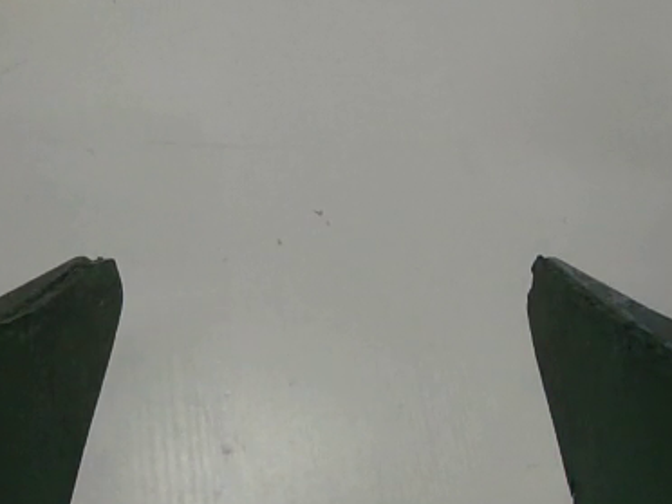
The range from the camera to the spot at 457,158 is 412 millimetres.
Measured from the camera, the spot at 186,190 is 328 millimetres away.
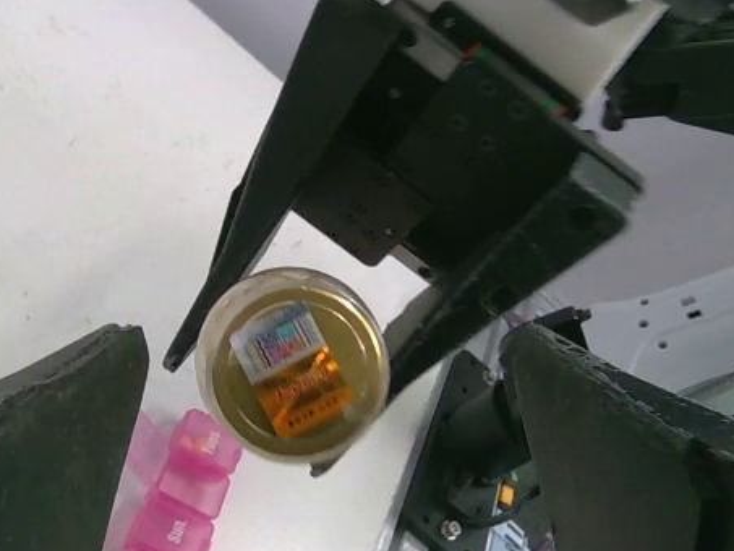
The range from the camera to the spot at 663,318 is 411 millimetres.
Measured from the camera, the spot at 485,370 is 589 millimetres away.
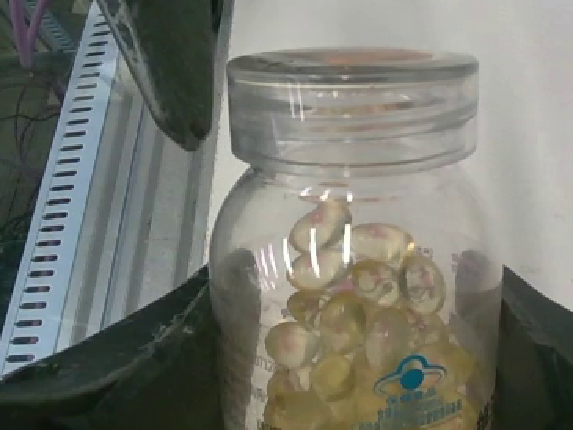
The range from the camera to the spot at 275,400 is 96 millimetres.
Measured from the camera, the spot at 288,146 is 85 millimetres away.
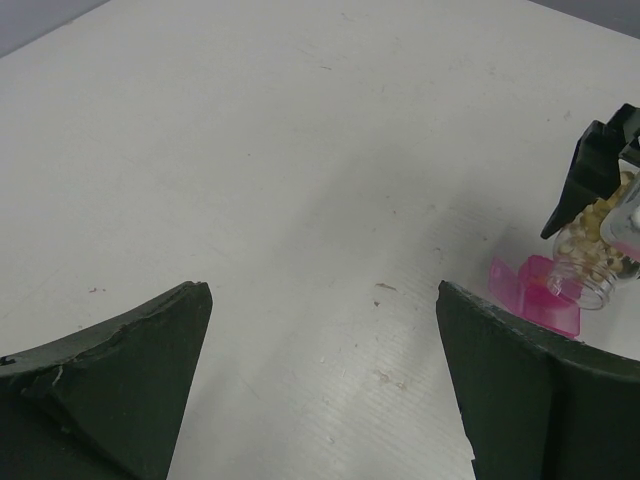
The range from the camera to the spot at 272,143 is 368 millimetres.
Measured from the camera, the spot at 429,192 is 346 millimetres away.
